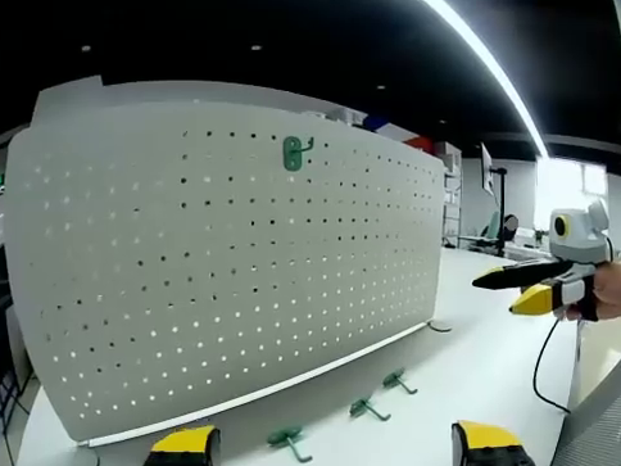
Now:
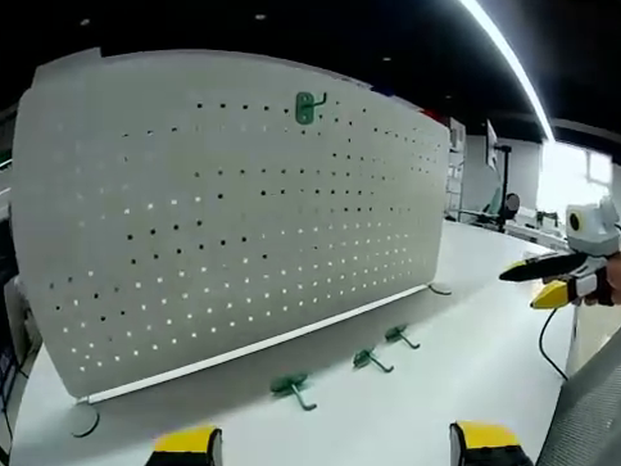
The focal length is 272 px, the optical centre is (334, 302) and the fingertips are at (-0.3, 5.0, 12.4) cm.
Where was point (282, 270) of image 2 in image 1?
[278, 319]
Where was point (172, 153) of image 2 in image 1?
[162, 189]
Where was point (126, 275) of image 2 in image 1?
[121, 327]
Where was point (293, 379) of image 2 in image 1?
[288, 432]
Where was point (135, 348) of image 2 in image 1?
[132, 398]
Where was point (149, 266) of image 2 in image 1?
[143, 317]
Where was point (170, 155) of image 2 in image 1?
[159, 191]
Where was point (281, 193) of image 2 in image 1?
[273, 241]
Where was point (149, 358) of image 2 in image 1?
[147, 408]
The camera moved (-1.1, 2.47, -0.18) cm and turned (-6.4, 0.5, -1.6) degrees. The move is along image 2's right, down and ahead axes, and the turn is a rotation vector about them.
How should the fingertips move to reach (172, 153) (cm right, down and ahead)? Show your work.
Same point in image 1: (162, 189)
Lens distortion: too large to triangulate
Depth: about 20.4 cm
Right of the camera: about -16.0 cm
Down from the camera: about -14.8 cm
Offset = (right, down, depth) - fingertips = (-16.0, -14.8, 20.4) - (-0.3, 5.0, 12.4) = (-15.7, -19.8, 8.0) cm
Would closing now pinch that exact spot? no
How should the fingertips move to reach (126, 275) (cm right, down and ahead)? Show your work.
Same point in image 1: (121, 327)
Lens distortion: too large to triangulate
Depth: about 21.8 cm
Right of the camera: about -21.3 cm
Down from the camera: about -2.8 cm
Offset = (right, down, depth) - fingertips = (-21.3, -2.8, 21.8) - (-0.3, 5.0, 12.4) = (-21.0, -7.8, 9.4) cm
Would closing now pinch that exact spot? no
